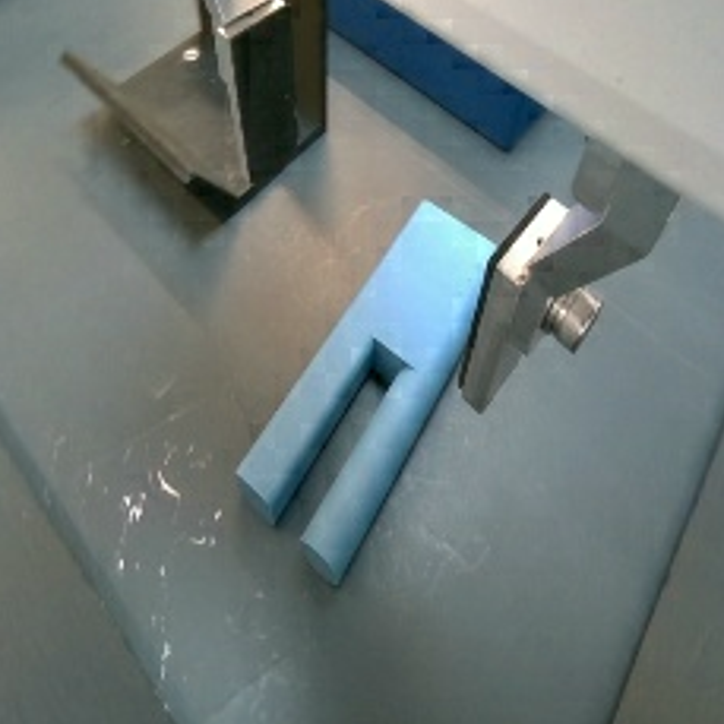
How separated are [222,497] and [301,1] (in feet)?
0.671

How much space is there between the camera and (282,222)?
281 mm

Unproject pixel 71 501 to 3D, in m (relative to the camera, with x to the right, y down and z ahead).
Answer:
(-0.125, 0.045, 0.206)

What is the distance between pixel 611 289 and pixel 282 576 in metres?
0.209

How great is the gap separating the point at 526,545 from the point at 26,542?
0.651 feet

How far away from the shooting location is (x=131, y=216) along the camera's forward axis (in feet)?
0.906

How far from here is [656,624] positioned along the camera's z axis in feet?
0.635

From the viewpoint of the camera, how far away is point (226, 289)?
0.848ft

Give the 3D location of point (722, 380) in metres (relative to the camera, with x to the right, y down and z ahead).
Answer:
(0.181, 0.007, 0.254)

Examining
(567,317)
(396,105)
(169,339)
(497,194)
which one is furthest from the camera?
(396,105)

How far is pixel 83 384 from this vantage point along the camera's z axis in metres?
0.229

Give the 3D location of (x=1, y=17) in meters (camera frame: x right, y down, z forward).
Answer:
(-0.272, -0.195, 0.353)

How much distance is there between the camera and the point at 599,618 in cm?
20.1

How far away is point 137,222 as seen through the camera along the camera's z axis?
0.275m

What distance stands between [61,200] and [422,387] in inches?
8.86

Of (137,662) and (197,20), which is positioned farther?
(197,20)

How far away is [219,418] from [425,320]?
102mm

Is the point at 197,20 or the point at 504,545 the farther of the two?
the point at 197,20

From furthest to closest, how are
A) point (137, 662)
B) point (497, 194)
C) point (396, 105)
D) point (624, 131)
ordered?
point (396, 105) > point (497, 194) > point (137, 662) > point (624, 131)

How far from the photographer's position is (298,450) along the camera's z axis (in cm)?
20.2

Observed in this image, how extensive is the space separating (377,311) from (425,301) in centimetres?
2.4

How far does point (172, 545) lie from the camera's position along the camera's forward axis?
7.93 inches

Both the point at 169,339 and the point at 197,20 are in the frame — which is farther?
the point at 197,20
